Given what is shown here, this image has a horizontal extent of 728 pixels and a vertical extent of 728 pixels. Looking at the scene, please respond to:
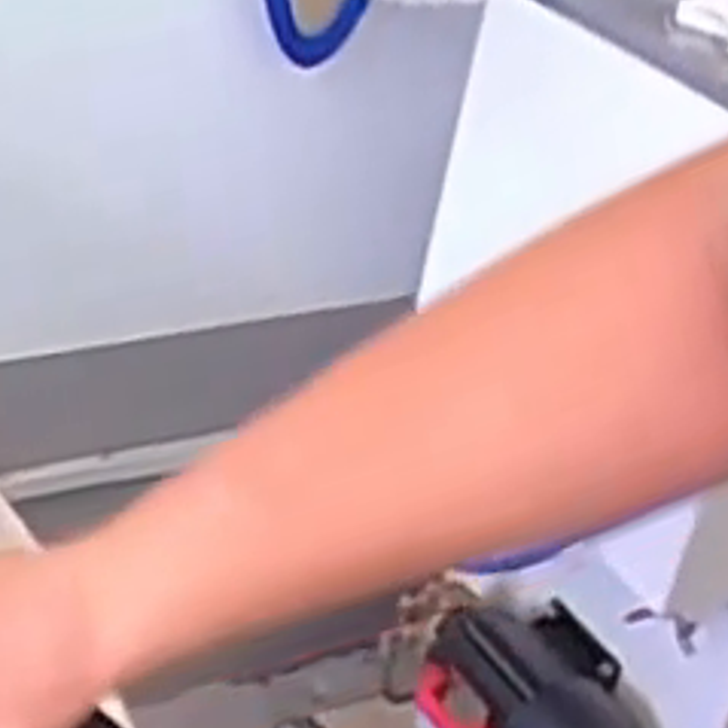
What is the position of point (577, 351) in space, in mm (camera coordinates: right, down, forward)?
(59, -3, 489)

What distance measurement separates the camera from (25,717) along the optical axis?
1.588 feet

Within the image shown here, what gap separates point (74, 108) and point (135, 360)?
0.790 feet

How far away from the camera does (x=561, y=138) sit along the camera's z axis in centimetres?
161.6

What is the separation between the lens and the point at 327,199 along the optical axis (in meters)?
1.58

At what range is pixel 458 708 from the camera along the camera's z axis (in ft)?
5.09

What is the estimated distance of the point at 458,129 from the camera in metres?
1.56

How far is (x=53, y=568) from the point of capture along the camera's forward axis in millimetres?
504

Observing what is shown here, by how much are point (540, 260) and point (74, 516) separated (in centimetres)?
109.8

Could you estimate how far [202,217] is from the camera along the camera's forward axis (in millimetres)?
1545

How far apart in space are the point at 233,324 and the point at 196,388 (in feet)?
0.23

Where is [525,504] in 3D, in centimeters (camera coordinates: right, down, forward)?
(4.6, 4.0, 49.4)

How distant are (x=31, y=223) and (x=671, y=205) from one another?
105.1cm

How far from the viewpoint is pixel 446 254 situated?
5.376 ft

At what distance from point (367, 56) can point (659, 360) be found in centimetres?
103.1

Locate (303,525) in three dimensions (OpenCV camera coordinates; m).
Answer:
(-0.017, 0.046, 0.485)

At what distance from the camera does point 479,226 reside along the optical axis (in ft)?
5.37
